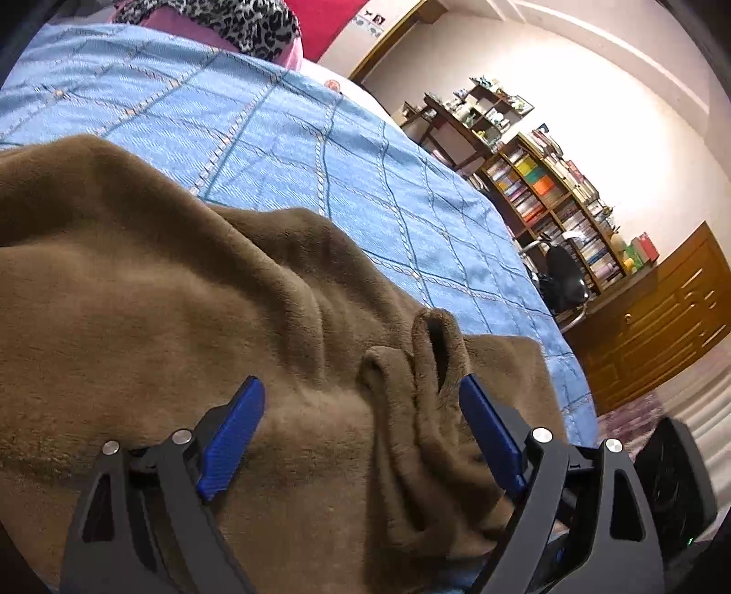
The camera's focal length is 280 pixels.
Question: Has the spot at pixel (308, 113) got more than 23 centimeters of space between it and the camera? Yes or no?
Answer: Yes.

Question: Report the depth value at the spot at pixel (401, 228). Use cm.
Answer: Approx. 40.1 centimeters.

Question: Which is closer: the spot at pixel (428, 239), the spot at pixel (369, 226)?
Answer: The spot at pixel (369, 226).

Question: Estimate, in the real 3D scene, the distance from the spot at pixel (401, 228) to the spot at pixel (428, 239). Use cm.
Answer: Approx. 6.6 centimeters.

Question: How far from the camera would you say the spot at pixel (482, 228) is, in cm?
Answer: Approx. 70.8 centimeters.

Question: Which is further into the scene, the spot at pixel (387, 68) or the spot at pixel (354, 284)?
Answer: The spot at pixel (387, 68).

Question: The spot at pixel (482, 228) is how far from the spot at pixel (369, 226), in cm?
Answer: Approx. 49.9 centimeters.

